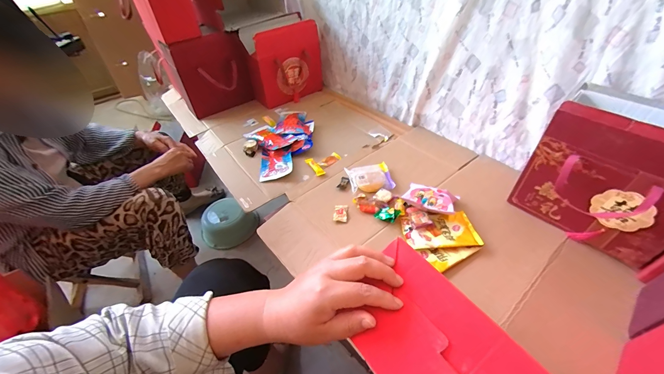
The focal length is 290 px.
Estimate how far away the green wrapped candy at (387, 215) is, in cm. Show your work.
Endpoints: (373, 215), (401, 212)
Real span ~ 6.5 cm
Span in the image = sqrt((401 - 373)**2 + (215 - 212)**2) = 28 px
Distance from the camera = focal length * real span / span in the image = 290 * 6.5 / 28 = 67.3 cm
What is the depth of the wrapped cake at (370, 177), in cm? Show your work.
Endpoints: (349, 181), (390, 174)
Real span ~ 11.2 cm
Span in the image = sqrt((390 - 349)**2 + (181 - 174)**2) = 42 px
Distance from the camera = focal length * real span / span in the image = 290 * 11.2 / 42 = 77.3 cm
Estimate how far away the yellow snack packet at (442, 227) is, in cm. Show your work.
Endpoints: (402, 233), (474, 228)
Real span ~ 16.1 cm
Span in the image = sqrt((474 - 402)**2 + (233 - 228)**2) = 72 px
Distance from the camera = focal length * real span / span in the image = 290 * 16.1 / 72 = 64.8 cm
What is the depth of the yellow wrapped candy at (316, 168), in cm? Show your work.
Endpoints: (308, 158), (322, 175)
Real span ~ 6.3 cm
Span in the image = sqrt((322 - 308)**2 + (175 - 158)**2) = 22 px
Distance from the camera = focal length * real span / span in the image = 290 * 6.3 / 22 = 83.0 cm
